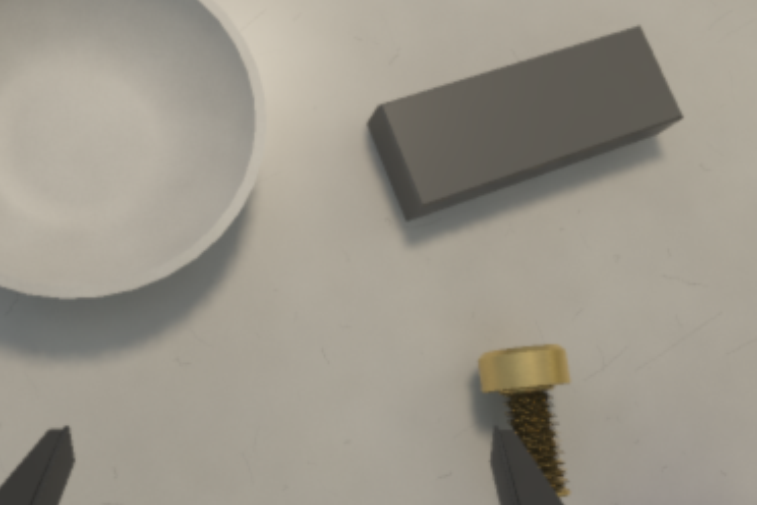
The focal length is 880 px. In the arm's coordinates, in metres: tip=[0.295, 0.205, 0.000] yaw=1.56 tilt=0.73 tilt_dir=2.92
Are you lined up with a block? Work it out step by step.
Block: at (521, 121)
Going straight down, the gripper lands at: (235, 446)
Error right in the picture ≈ 0.080 m
Error up in the picture ≈ 0.095 m
Picture right, in the arm's axes = (cos(yaw), sin(yaw)) = (cos(1.56), sin(1.56)) = (0.011, 1.000)
Picture up, in the arm's axes = (-sin(yaw), cos(yaw)) = (-1.000, 0.011)
Move = error right * picture right + error up * picture up = 0.080 * (0.011, 1.000) + 0.095 * (-1.000, 0.011) = (-0.094, 0.081) m
Target = tip + move = (0.295, 0.205) + (-0.094, 0.081) = (0.201, 0.286) m
Length of the move = sqrt((-0.094)^2 + 0.081^2) = 0.124 m
Lined up (within 0.02 m)? 0.124 >= 0.02, so no
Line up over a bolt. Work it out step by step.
Bolt: at (530, 400)
Going straight down, the gripper lands at: (235, 446)
Error right in the picture ≈ 0.078 m
Error up in the picture ≈ 0.013 m
Picture right, in the arm's axes = (cos(yaw), sin(yaw)) = (cos(1.56), sin(1.56)) = (0.011, 1.000)
Picture up, in the arm's axes = (-sin(yaw), cos(yaw)) = (-1.000, 0.011)
Move = error right * picture right + error up * picture up = 0.078 * (0.011, 1.000) + 0.013 * (-1.000, 0.011) = (-0.012, 0.078) m
Target = tip + move = (0.295, 0.205) + (-0.012, 0.078) = (0.283, 0.283) m
Length of the move = sqrt((-0.012)^2 + 0.078^2) = 0.079 m
Lined up before the move (within 0.02 m)? 0.079 >= 0.02, so no
